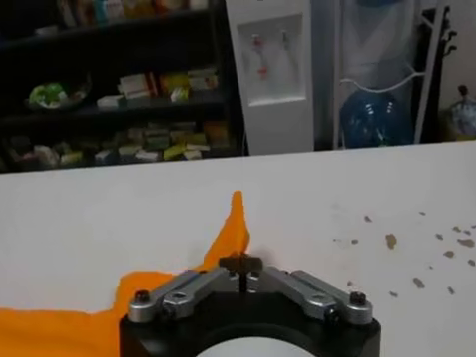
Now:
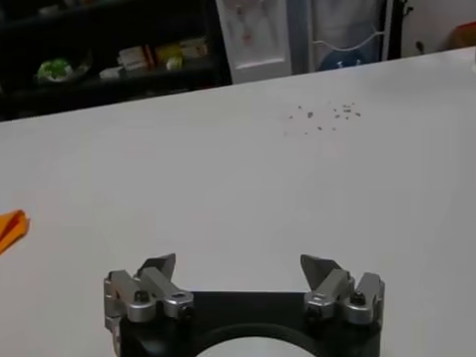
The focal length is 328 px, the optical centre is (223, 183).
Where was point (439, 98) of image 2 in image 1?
out of view
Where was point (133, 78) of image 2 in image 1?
[133, 109]
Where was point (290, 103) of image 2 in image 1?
[349, 210]
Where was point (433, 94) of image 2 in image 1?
out of view
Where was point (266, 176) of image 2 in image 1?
out of view
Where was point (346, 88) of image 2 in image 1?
[448, 189]
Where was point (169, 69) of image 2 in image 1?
[173, 100]
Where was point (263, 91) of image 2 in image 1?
[299, 176]
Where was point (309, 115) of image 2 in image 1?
[391, 245]
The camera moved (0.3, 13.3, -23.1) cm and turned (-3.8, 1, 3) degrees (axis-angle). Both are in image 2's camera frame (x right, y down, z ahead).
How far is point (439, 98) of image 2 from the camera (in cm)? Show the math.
In image 1: out of view, so can't triangulate
Depth ≈ 46.7 cm
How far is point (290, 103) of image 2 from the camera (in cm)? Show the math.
In image 1: (349, 210)
Lens distortion: small
With the camera's turn undone = (349, 210) rotated by (3.8, -1, -3) degrees = (343, 182)
Shift in y = 182 - 103 = 79 px
Pixels from centre = 182 - 183 = -1 px
Depth = (focal length × move down - pixels from centre × move ahead) / shift = (328 × 13.3 - (-1) × (-23.1)) / 79 = (4362.4 - 23.1) / 79 = 4339.3 / 79 = 54.9 cm
